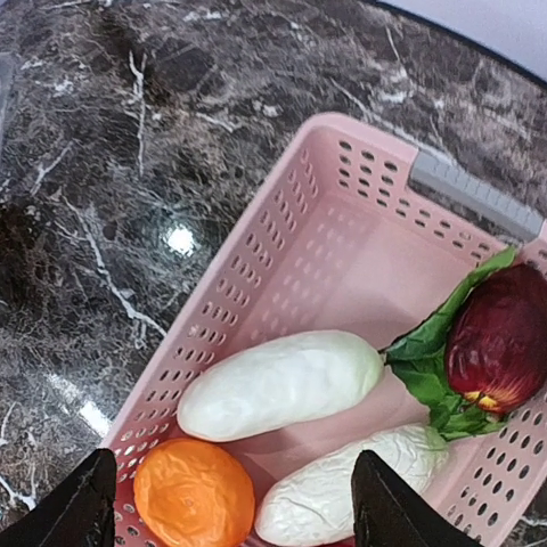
To move the view from the dark maroon vegetable at <499, 335> over to the orange fruit at <195, 495>, should the frame pan right or left? Left
If someone at the camera is told to take the rightmost of the two, which do they pick, the orange fruit at <195, 495> or the dark maroon vegetable at <499, 335>? The dark maroon vegetable
